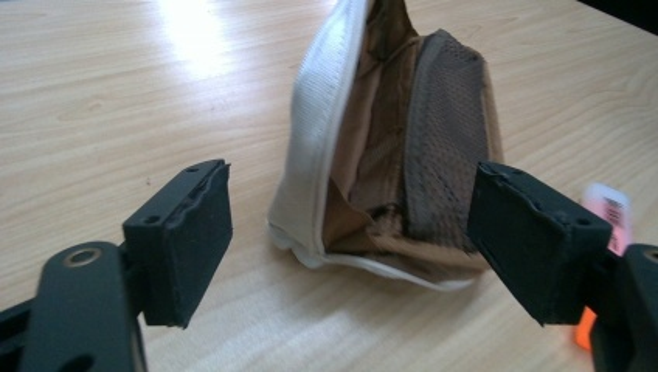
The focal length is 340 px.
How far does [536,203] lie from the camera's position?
0.08 meters

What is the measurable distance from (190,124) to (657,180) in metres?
0.35

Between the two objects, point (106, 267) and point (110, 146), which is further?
point (110, 146)

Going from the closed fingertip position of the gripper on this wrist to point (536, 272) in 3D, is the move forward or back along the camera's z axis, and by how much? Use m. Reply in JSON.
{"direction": "back", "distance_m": 0.030}

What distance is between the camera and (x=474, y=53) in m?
0.26

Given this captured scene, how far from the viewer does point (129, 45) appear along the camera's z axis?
0.997 feet

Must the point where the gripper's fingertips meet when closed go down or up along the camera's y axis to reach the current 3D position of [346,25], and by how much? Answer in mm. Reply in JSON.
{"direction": "up", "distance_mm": 53}

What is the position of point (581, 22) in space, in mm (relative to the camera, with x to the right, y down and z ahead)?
(339, -221, 449)

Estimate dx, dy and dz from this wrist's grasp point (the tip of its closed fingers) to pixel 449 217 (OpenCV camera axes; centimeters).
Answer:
(5.1, 1.9, 4.7)

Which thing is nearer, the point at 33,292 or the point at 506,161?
the point at 33,292

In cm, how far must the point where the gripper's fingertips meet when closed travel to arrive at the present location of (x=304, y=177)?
2.6

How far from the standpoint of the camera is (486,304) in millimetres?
179

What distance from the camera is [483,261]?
150mm

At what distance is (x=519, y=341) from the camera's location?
0.551 ft

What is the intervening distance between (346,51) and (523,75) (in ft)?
0.99

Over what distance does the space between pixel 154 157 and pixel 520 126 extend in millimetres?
286

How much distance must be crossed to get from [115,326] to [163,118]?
0.737 ft

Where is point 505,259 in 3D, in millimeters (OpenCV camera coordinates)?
(46, 19, 89)

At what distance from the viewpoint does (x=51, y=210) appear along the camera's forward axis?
0.618ft

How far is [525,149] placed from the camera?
26.5cm

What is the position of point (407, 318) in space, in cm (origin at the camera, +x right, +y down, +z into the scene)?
(3.9, 6.7, 17.0)

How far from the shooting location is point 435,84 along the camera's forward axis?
0.21 metres

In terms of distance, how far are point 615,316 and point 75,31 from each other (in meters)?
0.42

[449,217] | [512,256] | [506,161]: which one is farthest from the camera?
[506,161]

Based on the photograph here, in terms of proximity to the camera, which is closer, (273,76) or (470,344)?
(470,344)

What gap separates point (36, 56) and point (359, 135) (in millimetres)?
278

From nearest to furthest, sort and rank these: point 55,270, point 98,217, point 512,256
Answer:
1. point 55,270
2. point 512,256
3. point 98,217
